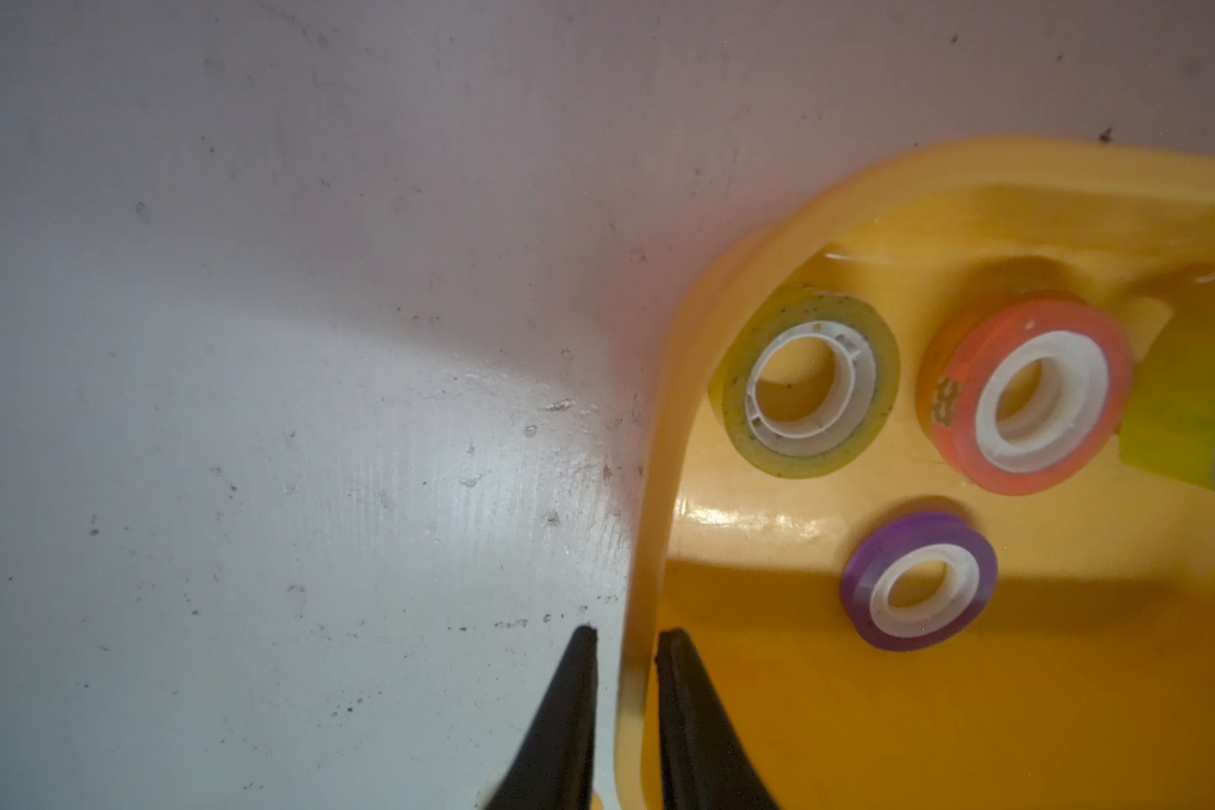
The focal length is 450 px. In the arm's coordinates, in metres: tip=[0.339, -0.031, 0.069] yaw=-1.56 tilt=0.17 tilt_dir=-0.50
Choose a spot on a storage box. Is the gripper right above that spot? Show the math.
Storage box: pixel (635, 700)
Where the gripper would land: (624, 656)
Offset right in the image: about 0.001 m
Offset up in the image: about 0.002 m
Image right, in the arm's axes = (cos(yaw), sin(yaw)) = (cos(-1.56), sin(-1.56)) = (0.011, -1.000)
Image up, in the arm's axes = (-sin(yaw), cos(yaw)) = (1.000, 0.011)
Move = offset right * image right + offset up * image up = 0.001 * (0.011, -1.000) + 0.002 * (1.000, 0.011) = (0.002, -0.001) m
Target = tip + move = (0.339, -0.031) + (0.002, -0.001) = (0.341, -0.032) m
Length of the move = sqrt(0.002^2 + (-0.001)^2) = 0.002 m
Lined up (within 0.02 m)? 0.002 < 0.02, so yes
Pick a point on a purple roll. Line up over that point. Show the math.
Purple roll: pixel (861, 582)
Where the gripper would land: (624, 656)
Offset right in the image: about 0.089 m
Offset up in the image: about -0.031 m (as if seen from straight overhead; perspective puts the point's pixel above the landing spot)
Image right, in the arm's axes = (cos(yaw), sin(yaw)) = (cos(-1.56), sin(-1.56)) = (0.011, -1.000)
Image up, in the arm's axes = (-sin(yaw), cos(yaw)) = (1.000, 0.011)
Move = offset right * image right + offset up * image up = 0.089 * (0.011, -1.000) + (-0.031) * (1.000, 0.011) = (-0.030, -0.089) m
Target = tip + move = (0.339, -0.031) + (-0.030, -0.089) = (0.309, -0.120) m
Length of the move = sqrt((-0.030)^2 + (-0.089)^2) = 0.094 m
Already lined up (within 0.02 m)? 0.094 >= 0.02, so no
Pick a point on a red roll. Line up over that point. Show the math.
Red roll: pixel (959, 420)
Where the gripper would land: (624, 656)
Offset right in the image: about 0.101 m
Offset up in the image: about 0.031 m
Image right, in the arm's axes = (cos(yaw), sin(yaw)) = (cos(-1.56), sin(-1.56)) = (0.011, -1.000)
Image up, in the arm's axes = (-sin(yaw), cos(yaw)) = (1.000, 0.011)
Move = offset right * image right + offset up * image up = 0.101 * (0.011, -1.000) + 0.031 * (1.000, 0.011) = (0.032, -0.101) m
Target = tip + move = (0.339, -0.031) + (0.032, -0.101) = (0.371, -0.132) m
Length of the move = sqrt(0.032^2 + (-0.101)^2) = 0.106 m
Already lined up (within 0.02 m)? 0.106 >= 0.02, so no
